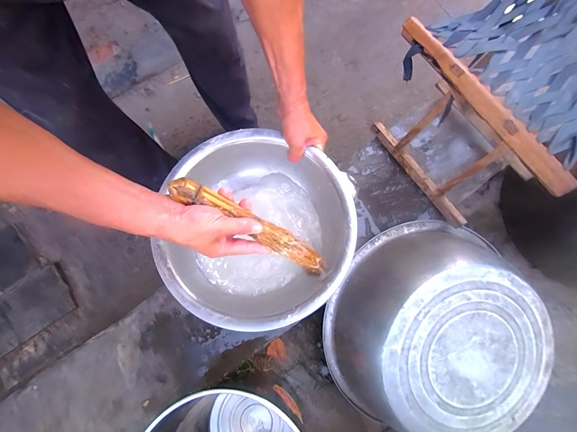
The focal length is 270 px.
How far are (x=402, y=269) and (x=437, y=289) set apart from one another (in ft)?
0.24

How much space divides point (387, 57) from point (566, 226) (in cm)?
83.3

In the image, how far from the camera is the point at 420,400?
0.50 m

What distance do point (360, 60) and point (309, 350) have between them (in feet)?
3.54

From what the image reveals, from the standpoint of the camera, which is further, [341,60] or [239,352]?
[341,60]

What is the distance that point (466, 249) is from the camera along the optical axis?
55.3 centimetres

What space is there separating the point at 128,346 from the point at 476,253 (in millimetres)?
788

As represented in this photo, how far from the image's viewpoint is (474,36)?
400 millimetres

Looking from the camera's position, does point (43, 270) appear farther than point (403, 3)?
No

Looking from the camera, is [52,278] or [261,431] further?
[52,278]

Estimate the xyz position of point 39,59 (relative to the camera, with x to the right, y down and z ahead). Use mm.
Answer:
(-387, -244, 418)

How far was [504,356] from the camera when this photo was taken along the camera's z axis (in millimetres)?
523

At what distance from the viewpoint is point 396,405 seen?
0.50m

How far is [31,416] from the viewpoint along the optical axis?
0.60 m

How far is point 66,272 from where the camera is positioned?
3.088ft

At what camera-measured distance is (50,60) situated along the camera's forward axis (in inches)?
16.83

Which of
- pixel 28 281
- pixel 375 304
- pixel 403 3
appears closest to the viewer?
pixel 375 304

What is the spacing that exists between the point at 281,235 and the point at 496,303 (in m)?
0.45

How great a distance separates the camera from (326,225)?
0.50m

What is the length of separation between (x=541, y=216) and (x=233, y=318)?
78.9cm

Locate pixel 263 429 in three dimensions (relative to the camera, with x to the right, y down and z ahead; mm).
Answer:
(-64, 536, 674)

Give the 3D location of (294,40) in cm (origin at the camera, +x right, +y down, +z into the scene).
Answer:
(0.8, -23.6, 36.1)

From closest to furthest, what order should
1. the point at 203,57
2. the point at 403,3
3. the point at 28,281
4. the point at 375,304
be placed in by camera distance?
the point at 375,304
the point at 203,57
the point at 28,281
the point at 403,3
